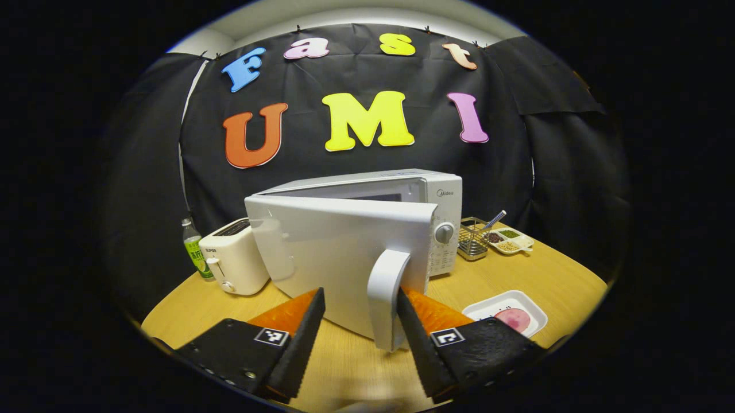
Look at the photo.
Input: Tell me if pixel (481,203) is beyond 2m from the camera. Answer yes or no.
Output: No
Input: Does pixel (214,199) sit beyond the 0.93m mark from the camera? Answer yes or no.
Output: No
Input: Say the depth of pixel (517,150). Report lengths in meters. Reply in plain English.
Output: It's 0.655m away.
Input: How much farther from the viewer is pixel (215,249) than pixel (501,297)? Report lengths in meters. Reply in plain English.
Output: Estimated 0.041m.
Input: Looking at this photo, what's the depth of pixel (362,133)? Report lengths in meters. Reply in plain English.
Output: Roughly 0.659m.
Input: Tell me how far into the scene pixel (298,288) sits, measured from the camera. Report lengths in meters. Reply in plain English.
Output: 0.252m or so.
